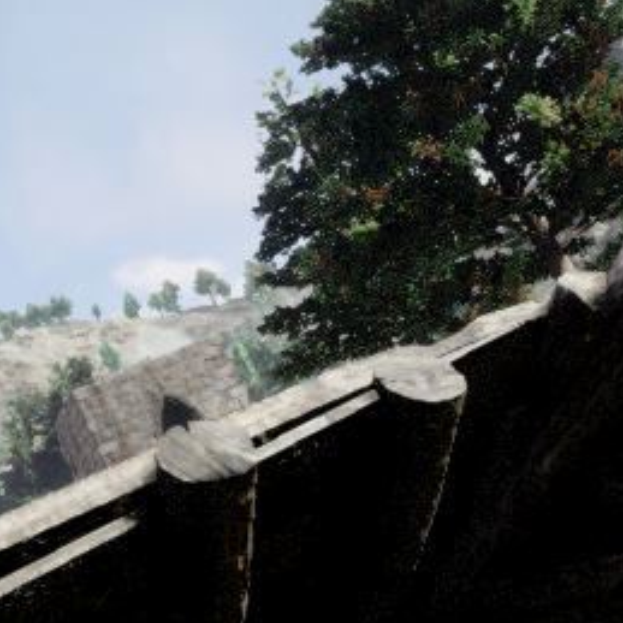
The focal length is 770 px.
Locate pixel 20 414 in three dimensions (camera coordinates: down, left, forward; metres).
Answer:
(8.72, 24.69, 61.24)

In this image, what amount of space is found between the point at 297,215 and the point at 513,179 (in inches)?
318

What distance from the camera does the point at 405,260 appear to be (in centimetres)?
1113

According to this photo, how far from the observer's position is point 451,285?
11590 millimetres

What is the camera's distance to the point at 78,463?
89.2 ft

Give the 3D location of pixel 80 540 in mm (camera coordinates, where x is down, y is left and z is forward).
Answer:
(624, 634, 1965)

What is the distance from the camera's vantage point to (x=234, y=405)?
27486mm

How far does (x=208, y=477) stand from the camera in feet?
6.32

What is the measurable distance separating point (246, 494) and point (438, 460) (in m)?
0.91

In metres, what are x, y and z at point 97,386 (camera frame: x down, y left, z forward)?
(2.59, 7.43, 25.46)

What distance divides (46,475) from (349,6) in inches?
2291

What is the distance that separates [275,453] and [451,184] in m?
7.42

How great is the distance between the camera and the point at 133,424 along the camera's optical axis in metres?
25.5

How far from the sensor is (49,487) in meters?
60.1

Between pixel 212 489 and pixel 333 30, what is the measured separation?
898cm

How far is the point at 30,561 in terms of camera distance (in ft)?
6.28

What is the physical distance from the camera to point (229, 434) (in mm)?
2107

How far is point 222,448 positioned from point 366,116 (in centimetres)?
876
